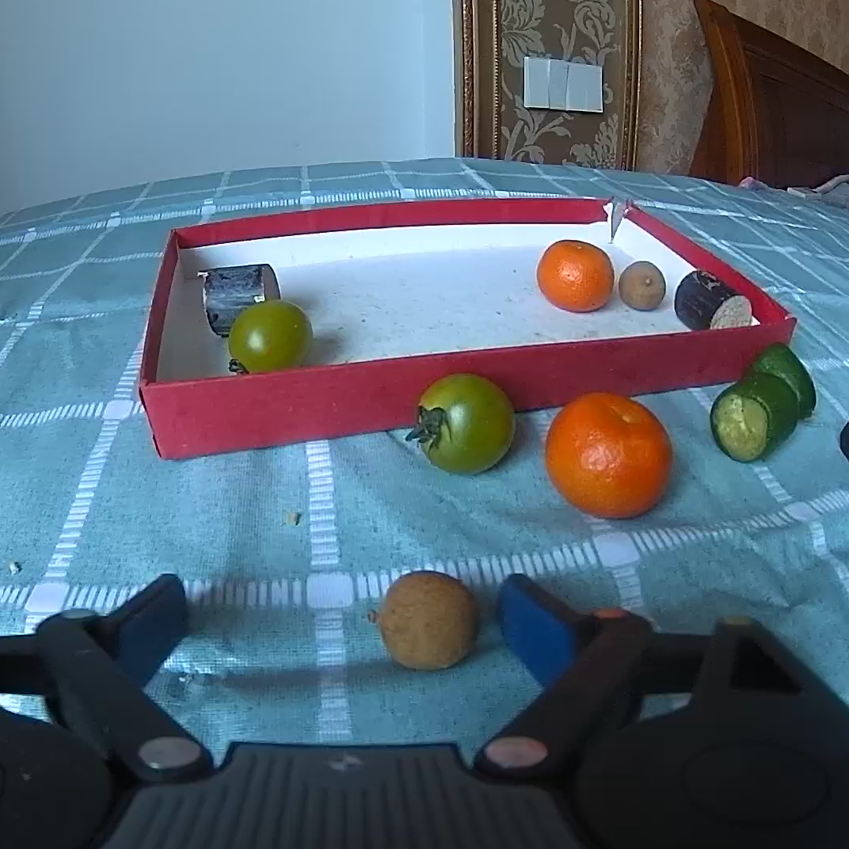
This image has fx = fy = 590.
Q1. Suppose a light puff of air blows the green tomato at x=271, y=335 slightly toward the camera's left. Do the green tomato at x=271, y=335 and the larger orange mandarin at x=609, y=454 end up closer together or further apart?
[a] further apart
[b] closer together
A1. [a]

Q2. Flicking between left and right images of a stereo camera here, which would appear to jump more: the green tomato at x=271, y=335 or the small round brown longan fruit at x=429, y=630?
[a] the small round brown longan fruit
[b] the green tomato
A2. [a]

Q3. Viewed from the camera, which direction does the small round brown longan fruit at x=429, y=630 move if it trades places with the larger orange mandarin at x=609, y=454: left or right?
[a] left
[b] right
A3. [b]

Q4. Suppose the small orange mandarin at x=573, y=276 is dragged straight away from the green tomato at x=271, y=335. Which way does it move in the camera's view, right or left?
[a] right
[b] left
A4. [a]

